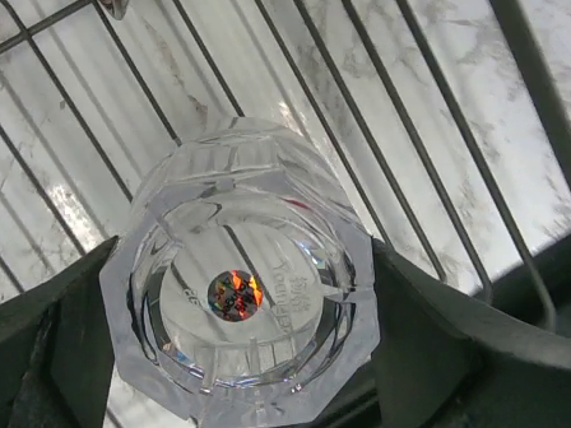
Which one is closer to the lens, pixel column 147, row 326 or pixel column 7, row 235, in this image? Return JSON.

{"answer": "pixel column 147, row 326"}

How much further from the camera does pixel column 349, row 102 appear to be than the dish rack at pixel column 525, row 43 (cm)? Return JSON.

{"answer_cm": 10.7}

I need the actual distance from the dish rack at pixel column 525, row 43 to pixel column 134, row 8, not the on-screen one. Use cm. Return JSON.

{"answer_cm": 16.3}

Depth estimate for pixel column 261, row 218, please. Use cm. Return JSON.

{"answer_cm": 12.0}

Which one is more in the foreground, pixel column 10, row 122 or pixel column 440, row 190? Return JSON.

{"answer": "pixel column 10, row 122"}

